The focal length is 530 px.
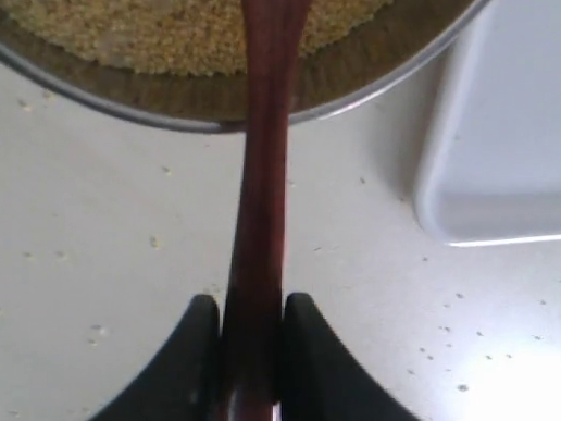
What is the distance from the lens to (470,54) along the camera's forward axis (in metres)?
0.198

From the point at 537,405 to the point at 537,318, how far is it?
0.264 feet

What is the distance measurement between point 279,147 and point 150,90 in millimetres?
32

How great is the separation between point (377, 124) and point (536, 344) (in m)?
0.188

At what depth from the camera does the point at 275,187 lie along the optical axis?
110 mm

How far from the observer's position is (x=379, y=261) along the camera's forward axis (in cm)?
24.6

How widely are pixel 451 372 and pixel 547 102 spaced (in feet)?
0.510

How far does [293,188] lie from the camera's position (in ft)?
0.691

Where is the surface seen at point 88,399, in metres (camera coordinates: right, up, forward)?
(-0.083, -0.082, 0.233)

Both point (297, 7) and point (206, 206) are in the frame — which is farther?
point (206, 206)

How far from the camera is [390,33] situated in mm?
129

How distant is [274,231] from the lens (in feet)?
0.358

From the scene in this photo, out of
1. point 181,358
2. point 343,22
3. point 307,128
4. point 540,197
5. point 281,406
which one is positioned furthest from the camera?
point 540,197

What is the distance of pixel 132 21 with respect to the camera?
4.48 inches

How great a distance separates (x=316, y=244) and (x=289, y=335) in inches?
5.13

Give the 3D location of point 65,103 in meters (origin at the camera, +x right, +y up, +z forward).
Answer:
(-0.068, 0.034, 0.166)

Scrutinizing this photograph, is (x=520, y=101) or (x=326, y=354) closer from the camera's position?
(x=326, y=354)

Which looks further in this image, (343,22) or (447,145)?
(447,145)

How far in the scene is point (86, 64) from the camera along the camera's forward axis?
4.38 inches

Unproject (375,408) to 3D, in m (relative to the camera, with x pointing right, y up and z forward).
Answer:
(0.013, -0.027, 0.077)

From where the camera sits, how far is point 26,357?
0.694 feet

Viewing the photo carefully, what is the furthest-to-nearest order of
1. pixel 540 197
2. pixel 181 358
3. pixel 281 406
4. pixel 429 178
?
pixel 540 197 → pixel 429 178 → pixel 281 406 → pixel 181 358
